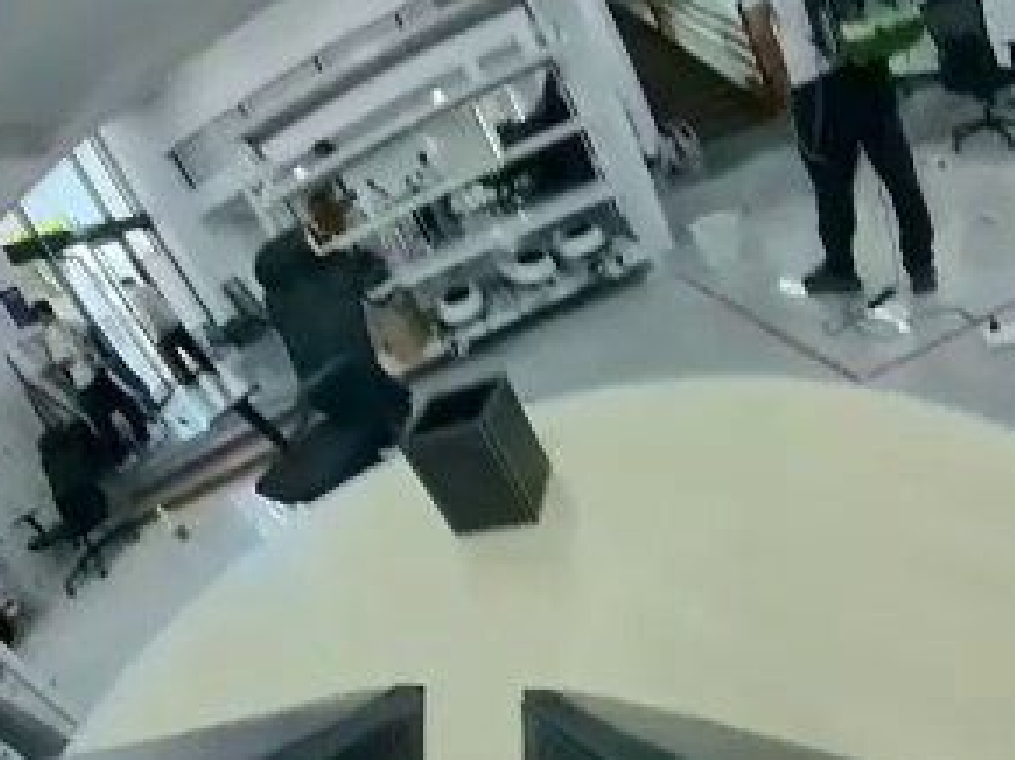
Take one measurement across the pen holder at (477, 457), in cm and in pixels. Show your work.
Actual size ≈ 14.5 cm
Edges: (442, 388), (511, 526)
Size in the image = √((511 − 442)² + (526 − 388)²) = 154 px
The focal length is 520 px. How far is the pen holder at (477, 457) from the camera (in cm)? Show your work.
Distance from the camera = focal length × actual size / size in the image = 520 × 14.5 / 154 = 49.0 cm
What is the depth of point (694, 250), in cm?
309.0
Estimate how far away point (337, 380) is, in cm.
167.4
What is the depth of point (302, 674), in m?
0.445
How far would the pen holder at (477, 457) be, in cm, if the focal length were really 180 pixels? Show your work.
Distance from the camera = focal length × actual size / size in the image = 180 × 14.5 / 154 = 16.9 cm
